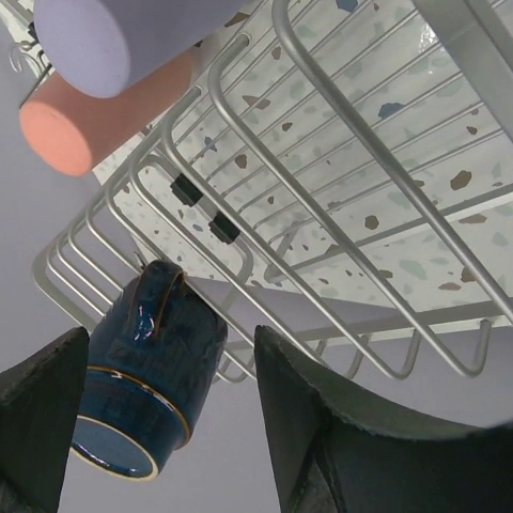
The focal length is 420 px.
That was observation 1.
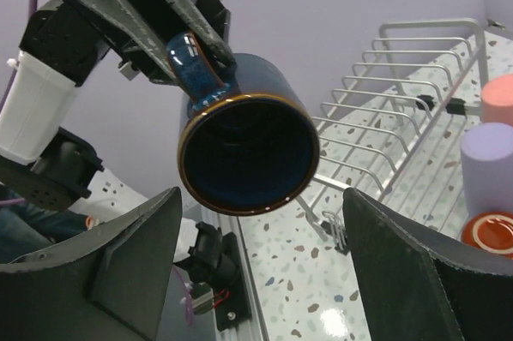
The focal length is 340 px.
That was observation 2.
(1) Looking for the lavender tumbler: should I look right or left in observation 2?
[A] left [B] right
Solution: B
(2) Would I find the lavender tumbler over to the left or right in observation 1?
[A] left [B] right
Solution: A
